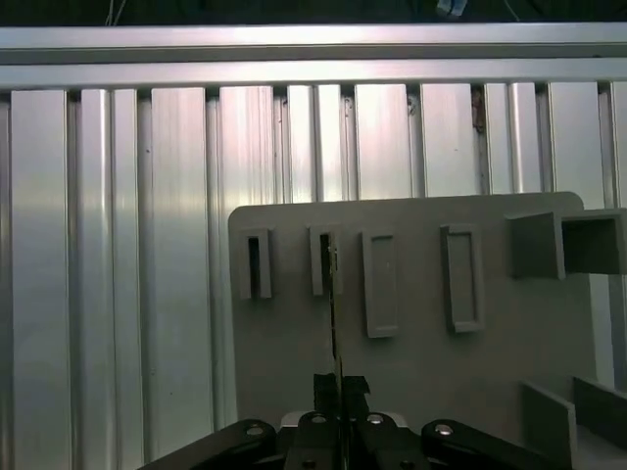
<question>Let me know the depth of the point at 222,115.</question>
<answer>About 0.226m.</answer>
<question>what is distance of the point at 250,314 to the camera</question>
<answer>About 0.214m.</answer>
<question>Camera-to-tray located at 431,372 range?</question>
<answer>About 0.216m.</answer>
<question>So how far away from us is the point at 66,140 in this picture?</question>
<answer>About 0.222m.</answer>
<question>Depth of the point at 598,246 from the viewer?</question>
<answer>About 0.199m.</answer>
